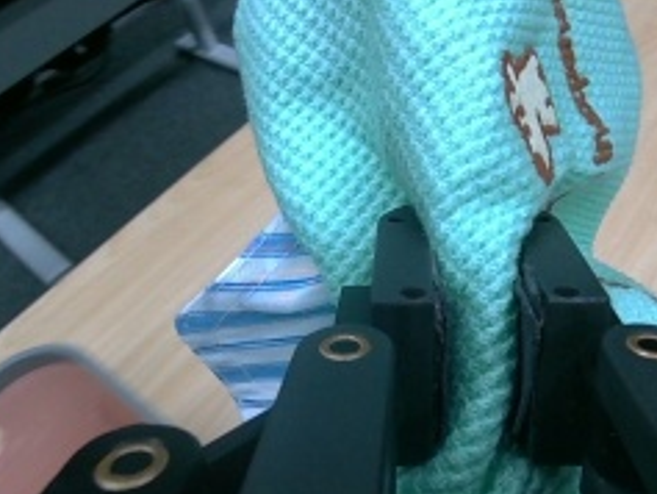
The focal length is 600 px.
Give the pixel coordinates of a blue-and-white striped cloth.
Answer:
(250, 328)

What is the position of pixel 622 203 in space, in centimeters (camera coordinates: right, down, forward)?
(19.4, -2.9, 37.3)

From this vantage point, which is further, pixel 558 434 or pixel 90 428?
pixel 90 428

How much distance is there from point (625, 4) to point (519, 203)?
1.708 feet

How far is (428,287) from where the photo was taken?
84 millimetres

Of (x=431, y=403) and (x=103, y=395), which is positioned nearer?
(x=431, y=403)

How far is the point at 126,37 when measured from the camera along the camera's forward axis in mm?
2173

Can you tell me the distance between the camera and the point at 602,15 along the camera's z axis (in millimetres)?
109

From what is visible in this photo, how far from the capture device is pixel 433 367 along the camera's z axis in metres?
0.083

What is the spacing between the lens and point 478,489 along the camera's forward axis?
8.5 centimetres

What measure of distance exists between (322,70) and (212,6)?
2.194 metres

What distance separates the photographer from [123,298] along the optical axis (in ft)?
1.465

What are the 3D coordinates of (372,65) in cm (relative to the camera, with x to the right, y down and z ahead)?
(0.8, -3.1, 10.2)

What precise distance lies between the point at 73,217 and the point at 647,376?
5.601 ft

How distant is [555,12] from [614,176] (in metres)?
0.037

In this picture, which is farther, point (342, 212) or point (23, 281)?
point (23, 281)

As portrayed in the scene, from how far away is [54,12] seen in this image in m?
1.481

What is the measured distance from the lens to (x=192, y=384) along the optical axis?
38.1cm
